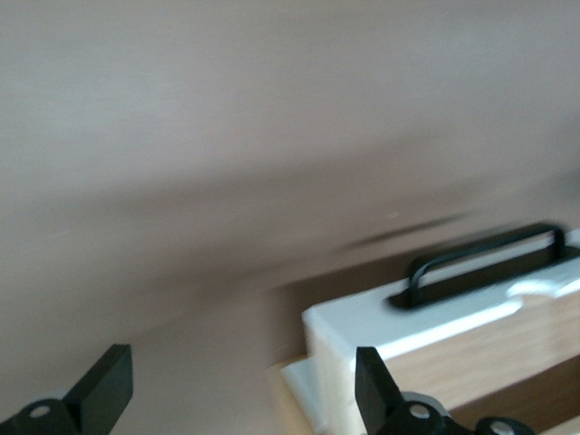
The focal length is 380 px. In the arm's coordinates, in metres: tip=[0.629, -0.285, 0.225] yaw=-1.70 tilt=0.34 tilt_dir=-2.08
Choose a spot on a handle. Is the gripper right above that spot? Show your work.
Handle: at (419, 267)
Spot straight below the gripper: (185, 227)
Offset right in the image ≈ 0.174 m
Offset up in the image ≈ -0.020 m
Image right, in the arm's axes = (cos(yaw), sin(yaw)) = (cos(-1.70), sin(-1.70)) = (-0.129, -0.992)
Image up, in the arm's axes = (-sin(yaw), cos(yaw)) = (0.992, -0.129)
Move = offset right · image right + offset up · image up = 0.174 · (-0.129, -0.992) + (-0.020) · (0.992, -0.129) = (-0.042, -0.170) m
New position = tip + move = (0.629, -0.285) + (-0.042, -0.170) = (0.587, -0.455) m
Length of the move = √((-0.042)² + (-0.170)²) = 0.175 m
Lined up (within 0.02 m)? 0.175 ≥ 0.02, so no
